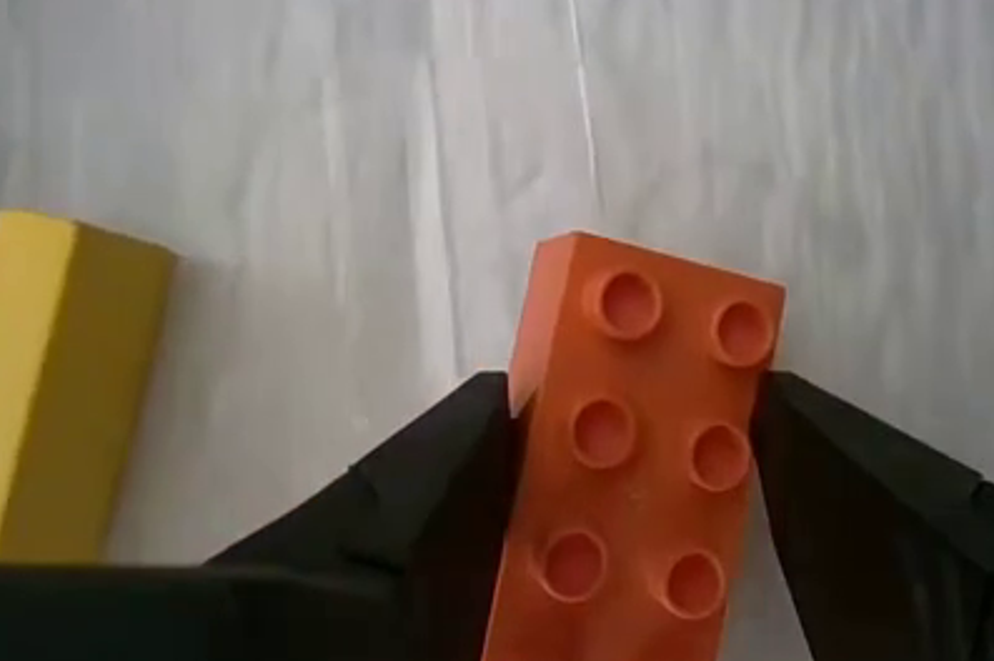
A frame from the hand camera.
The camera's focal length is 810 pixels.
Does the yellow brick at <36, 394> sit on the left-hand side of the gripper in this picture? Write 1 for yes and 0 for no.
1
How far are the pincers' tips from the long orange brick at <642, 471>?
Straight-line range from the fingertips to the long orange brick at <642, 471>: 11 mm.
